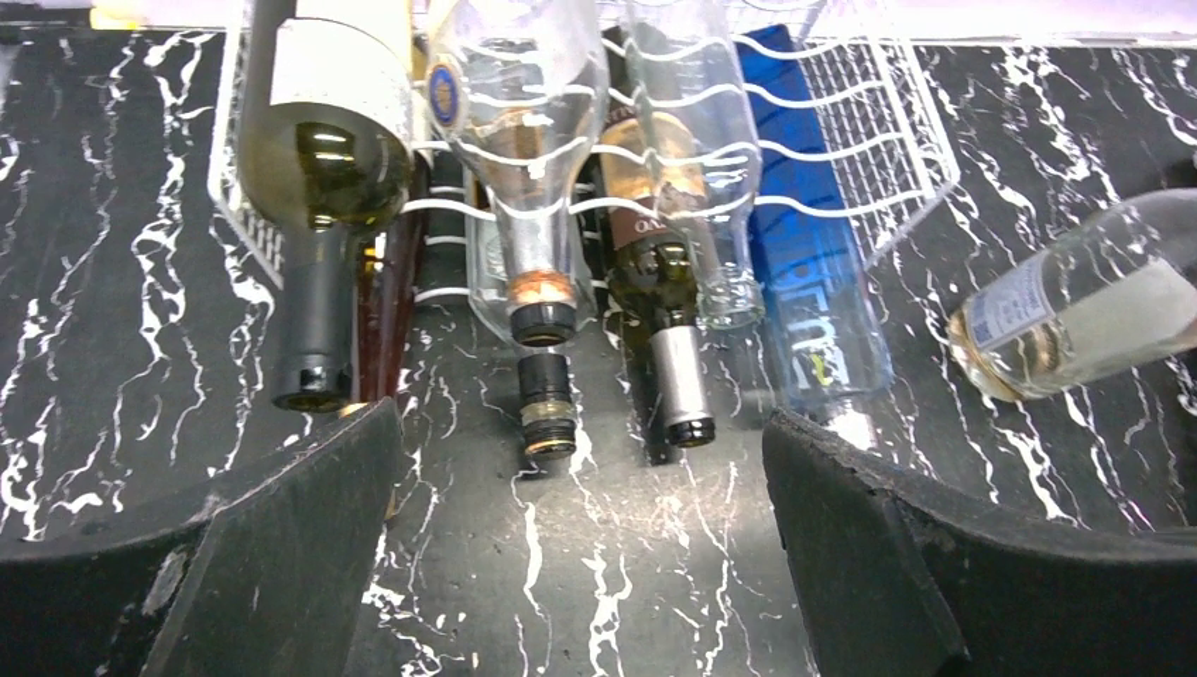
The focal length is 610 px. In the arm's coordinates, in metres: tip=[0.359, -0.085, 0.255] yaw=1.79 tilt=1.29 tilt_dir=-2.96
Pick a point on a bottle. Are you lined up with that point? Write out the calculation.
Bottle: at (1086, 313)
Where the gripper would land, going straight down: (525, 531)
Error right in the picture ≈ 0.320 m
Error up in the picture ≈ 0.117 m
Picture right, in the arm's axes = (cos(yaw), sin(yaw)) = (cos(1.79), sin(1.79)) = (-0.217, 0.976)
Picture up, in the arm's axes = (-sin(yaw), cos(yaw)) = (-0.976, -0.217)
Move = error right × picture right + error up × picture up = 0.320 × (-0.217, 0.976) + 0.117 × (-0.976, -0.217) = (-0.184, 0.287) m
Target = tip + move = (0.359, -0.085) + (-0.184, 0.287) = (0.175, 0.202) m
Distance to move = √((-0.184)² + 0.287²) = 0.341 m
Lined up (within 0.02 m)? 0.341 ≥ 0.02, so no
